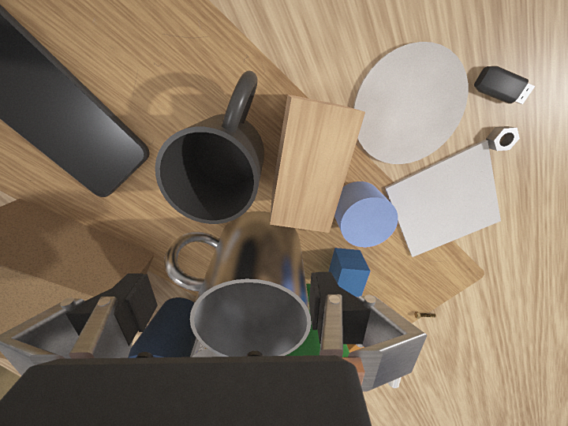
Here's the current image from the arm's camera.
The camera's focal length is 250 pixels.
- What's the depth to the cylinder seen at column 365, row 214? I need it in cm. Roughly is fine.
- The picture puts the cylinder seen at column 365, row 214 at a depth of 22 centimeters.
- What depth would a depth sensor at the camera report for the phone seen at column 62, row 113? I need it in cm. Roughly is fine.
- In camera coordinates, the phone seen at column 62, row 113 has a depth of 20 centimeters.
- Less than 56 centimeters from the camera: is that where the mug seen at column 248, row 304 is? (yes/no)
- Yes.
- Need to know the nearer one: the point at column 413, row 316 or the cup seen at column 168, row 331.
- Comparing the point at column 413, row 316 with the cup seen at column 168, row 331, the nearer to the camera is the cup seen at column 168, row 331.
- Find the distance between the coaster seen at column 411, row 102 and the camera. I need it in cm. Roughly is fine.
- From the lens, the coaster seen at column 411, row 102 is about 21 centimeters away.
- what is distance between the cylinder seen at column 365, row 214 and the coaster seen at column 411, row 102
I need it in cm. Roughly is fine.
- Straight-line distance, the cylinder seen at column 365, row 214 to the coaster seen at column 411, row 102: 10 centimeters.
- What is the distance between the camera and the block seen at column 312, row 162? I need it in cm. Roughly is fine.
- The picture puts the block seen at column 312, row 162 at a depth of 16 centimeters.
